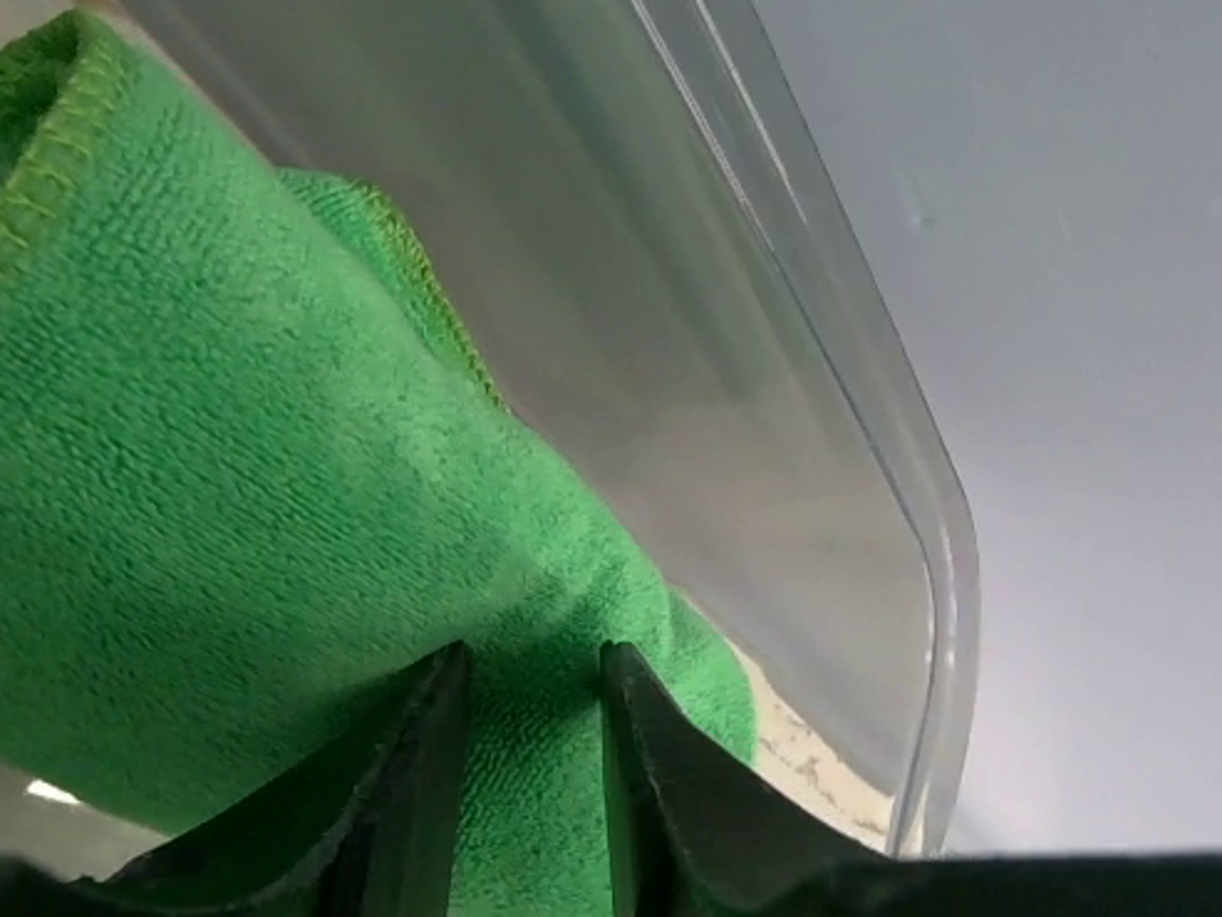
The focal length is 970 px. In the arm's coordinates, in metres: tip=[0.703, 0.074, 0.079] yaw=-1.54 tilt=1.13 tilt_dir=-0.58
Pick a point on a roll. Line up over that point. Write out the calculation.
Roll: pixel (154, 514)
Where the gripper would land: (535, 653)
Offset right in the picture ≈ -0.063 m
Offset up in the picture ≈ 0.023 m
Picture right, in the arm's axes = (cos(yaw), sin(yaw)) = (cos(-1.54), sin(-1.54)) = (0.031, -1.000)
Picture up, in the arm's axes = (-sin(yaw), cos(yaw)) = (1.000, 0.031)
Move = offset right * picture right + offset up * picture up = -0.063 * (0.031, -1.000) + 0.023 * (1.000, 0.031) = (0.021, 0.064) m
Target = tip + move = (0.703, 0.074) + (0.021, 0.064) = (0.724, 0.138) m
Distance to move = sqrt(0.021^2 + 0.064^2) = 0.067 m
Lined up before moving (within 0.02 m)? 0.067 >= 0.02, so no
